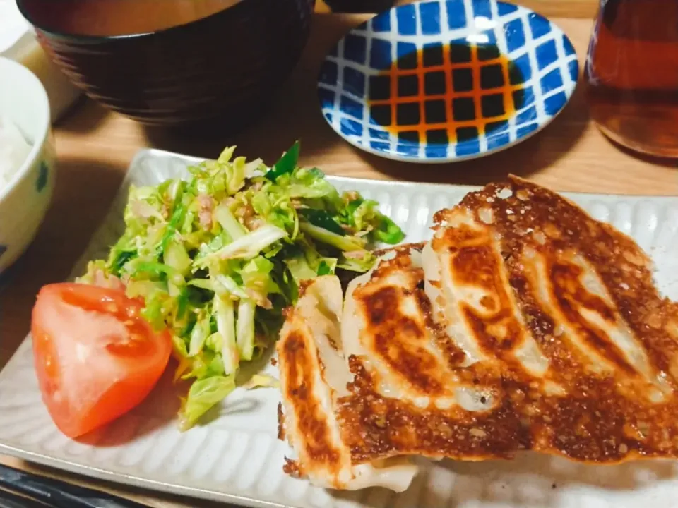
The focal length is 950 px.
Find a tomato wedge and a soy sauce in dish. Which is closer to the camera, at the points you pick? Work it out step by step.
Tomato wedge: pixel (93, 355), depth ≈ 31.0 cm
Soy sauce in dish: pixel (446, 94), depth ≈ 40.2 cm
Depths: 31.0 < 40.2
Answer: tomato wedge
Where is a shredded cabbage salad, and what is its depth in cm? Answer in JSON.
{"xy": [234, 257], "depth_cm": 33.7}
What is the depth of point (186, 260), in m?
0.343
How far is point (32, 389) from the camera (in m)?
0.323
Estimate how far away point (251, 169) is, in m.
0.362
